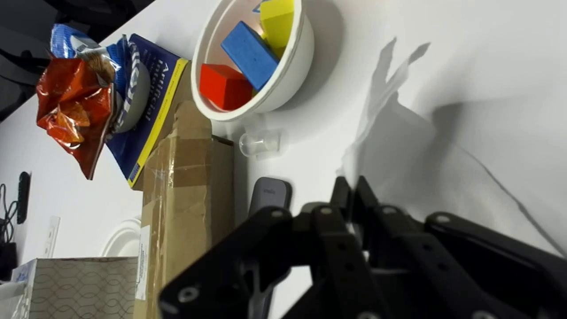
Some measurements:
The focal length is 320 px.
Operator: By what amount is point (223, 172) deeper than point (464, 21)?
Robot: Depth difference is 0.125 m.
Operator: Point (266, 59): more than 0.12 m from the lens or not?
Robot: yes
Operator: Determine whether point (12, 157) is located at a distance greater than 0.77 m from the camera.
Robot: yes
